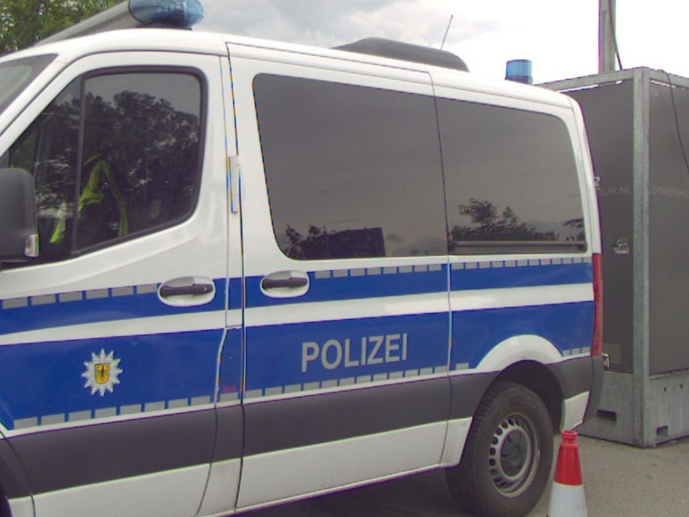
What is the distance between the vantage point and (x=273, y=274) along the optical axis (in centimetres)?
347

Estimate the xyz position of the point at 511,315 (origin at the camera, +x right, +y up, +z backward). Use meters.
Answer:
(0.85, -0.28, -4.61)

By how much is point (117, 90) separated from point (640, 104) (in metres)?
3.99

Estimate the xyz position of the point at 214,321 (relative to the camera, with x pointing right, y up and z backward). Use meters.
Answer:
(-0.52, -0.24, -3.28)

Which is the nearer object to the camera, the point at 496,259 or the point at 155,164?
the point at 155,164

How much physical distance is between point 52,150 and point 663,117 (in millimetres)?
4793

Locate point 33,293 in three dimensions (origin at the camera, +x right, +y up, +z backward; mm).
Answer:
(-1082, -119, -2744)

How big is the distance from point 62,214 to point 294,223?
66.5 inches

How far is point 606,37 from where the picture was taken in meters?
7.32

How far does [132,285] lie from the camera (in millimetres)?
3044

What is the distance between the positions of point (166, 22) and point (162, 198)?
692 millimetres

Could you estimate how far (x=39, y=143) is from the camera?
440 centimetres

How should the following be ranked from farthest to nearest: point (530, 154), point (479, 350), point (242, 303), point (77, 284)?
point (530, 154)
point (479, 350)
point (242, 303)
point (77, 284)

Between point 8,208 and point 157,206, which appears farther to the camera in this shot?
point 8,208

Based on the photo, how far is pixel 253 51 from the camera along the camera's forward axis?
3.52 meters

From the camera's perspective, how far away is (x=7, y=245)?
4437 mm

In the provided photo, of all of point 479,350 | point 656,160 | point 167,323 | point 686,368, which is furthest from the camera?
point 686,368

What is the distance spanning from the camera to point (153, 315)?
3.10 meters

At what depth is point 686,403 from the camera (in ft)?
23.7

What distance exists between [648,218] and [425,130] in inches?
123

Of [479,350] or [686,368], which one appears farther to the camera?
[686,368]

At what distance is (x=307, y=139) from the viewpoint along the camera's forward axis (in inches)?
148

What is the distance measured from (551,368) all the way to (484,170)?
112 centimetres
